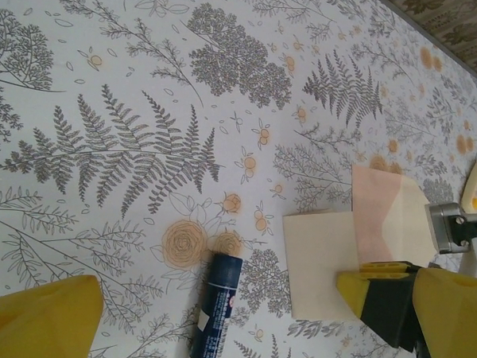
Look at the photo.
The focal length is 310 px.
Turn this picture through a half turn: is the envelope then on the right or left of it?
left
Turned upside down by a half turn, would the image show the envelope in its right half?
no
